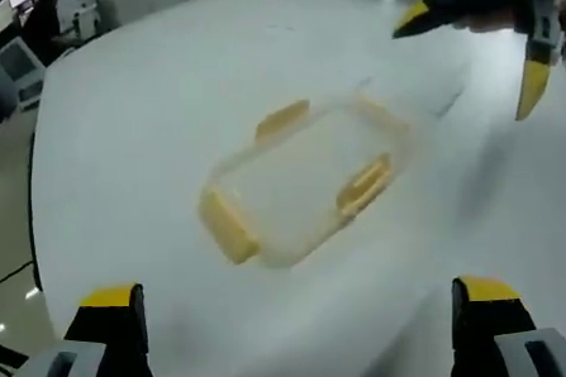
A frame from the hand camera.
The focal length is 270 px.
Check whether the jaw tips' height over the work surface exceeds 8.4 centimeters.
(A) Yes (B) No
B
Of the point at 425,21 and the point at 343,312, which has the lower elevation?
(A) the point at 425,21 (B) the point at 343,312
B
